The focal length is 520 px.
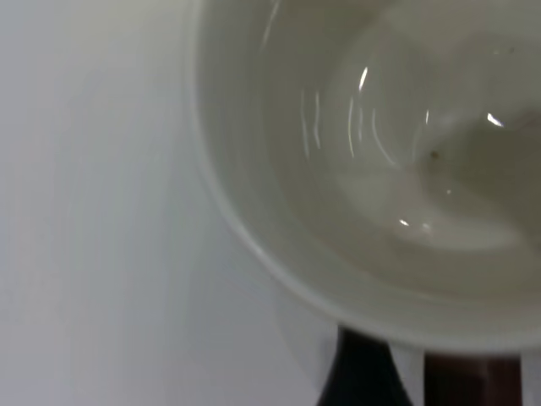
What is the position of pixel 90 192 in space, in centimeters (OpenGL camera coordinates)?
(-8.4, 0.8, -23.7)

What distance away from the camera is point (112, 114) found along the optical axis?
0.753ft

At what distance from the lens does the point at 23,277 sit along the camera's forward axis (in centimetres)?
25.7

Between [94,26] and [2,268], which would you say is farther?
[2,268]

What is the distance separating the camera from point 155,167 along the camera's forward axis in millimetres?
221

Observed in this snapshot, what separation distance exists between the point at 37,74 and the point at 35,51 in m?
0.011

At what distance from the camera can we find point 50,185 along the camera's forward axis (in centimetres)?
24.8

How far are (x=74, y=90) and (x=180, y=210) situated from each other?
0.079m

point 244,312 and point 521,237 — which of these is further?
point 244,312

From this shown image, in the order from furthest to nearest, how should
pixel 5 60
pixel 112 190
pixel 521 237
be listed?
pixel 5 60 > pixel 112 190 > pixel 521 237

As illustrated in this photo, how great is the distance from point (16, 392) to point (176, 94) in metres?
0.172

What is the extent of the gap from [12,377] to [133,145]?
13.8 cm

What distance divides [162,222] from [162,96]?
2.10 inches

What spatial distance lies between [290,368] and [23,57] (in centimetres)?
19.3

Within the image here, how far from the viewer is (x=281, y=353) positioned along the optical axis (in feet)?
0.667

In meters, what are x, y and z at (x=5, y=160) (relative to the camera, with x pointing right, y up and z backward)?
(-0.135, 0.024, -0.260)

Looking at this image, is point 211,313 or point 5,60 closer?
point 211,313

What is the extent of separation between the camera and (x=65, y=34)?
24.0cm

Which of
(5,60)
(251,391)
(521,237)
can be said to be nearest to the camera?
(521,237)

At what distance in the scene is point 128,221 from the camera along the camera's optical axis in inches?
8.98

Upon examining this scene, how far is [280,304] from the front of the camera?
0.202 m

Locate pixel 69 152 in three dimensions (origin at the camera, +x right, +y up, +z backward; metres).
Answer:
(-0.096, 0.026, -0.242)

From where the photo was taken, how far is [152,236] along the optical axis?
223 mm
